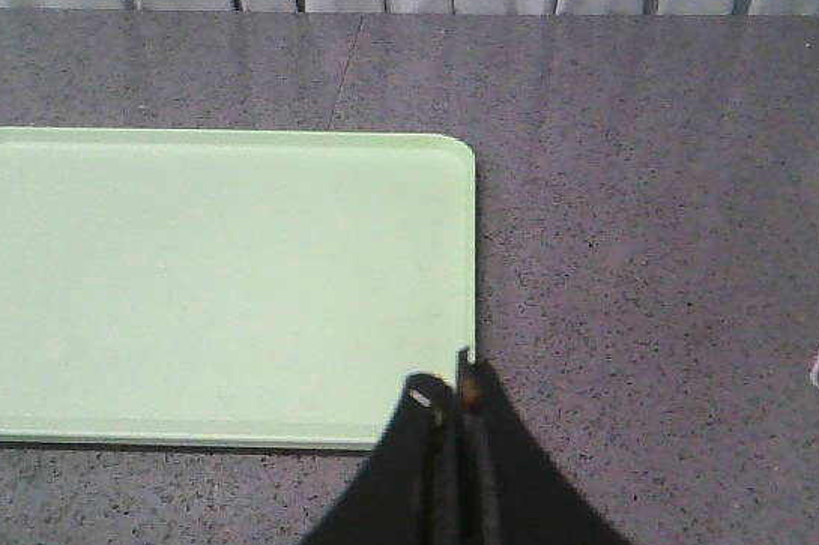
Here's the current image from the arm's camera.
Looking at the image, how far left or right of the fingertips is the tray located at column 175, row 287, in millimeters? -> Left: 154 millimeters.
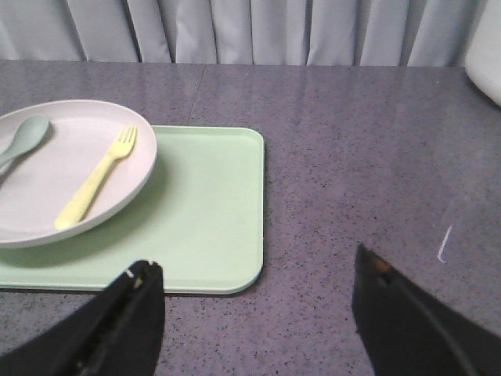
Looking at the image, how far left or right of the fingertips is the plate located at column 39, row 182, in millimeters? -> Left: 247 millimeters.
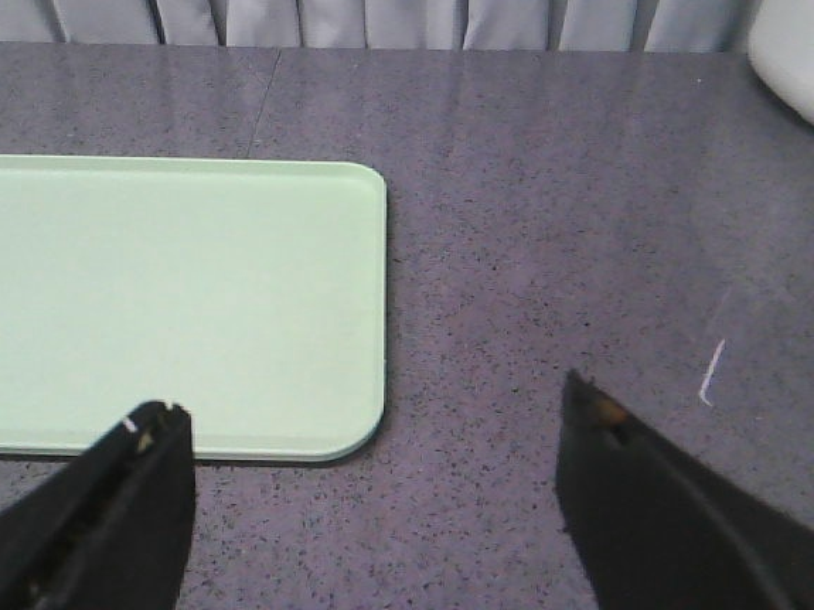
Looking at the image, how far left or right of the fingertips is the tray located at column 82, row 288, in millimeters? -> Left: 174 millimeters.
